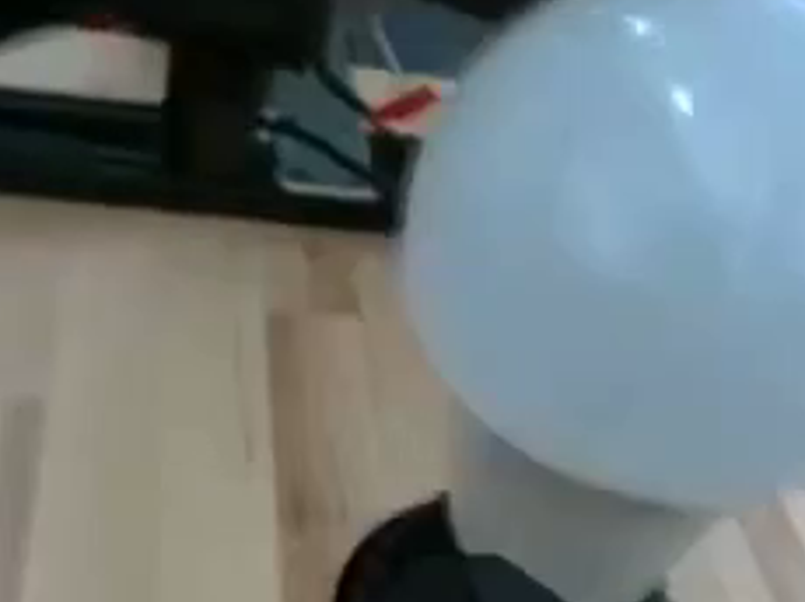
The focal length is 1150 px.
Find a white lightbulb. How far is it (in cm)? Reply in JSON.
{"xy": [684, 246], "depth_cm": 10.1}
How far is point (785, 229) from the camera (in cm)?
10.0
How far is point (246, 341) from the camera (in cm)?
50.7
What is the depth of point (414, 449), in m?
0.478
